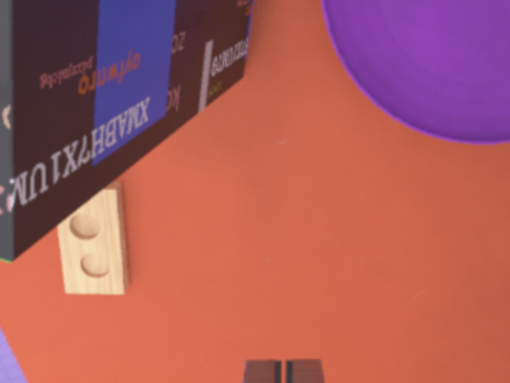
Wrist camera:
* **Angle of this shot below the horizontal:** 64 degrees
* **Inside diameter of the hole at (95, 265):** 21 mm
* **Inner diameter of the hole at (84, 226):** 21 mm
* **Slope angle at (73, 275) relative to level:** 1 degree
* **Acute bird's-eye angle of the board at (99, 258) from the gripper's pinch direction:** 88 degrees
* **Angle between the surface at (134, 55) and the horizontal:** 77 degrees
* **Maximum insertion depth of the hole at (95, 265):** 5 mm
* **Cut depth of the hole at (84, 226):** 7 mm
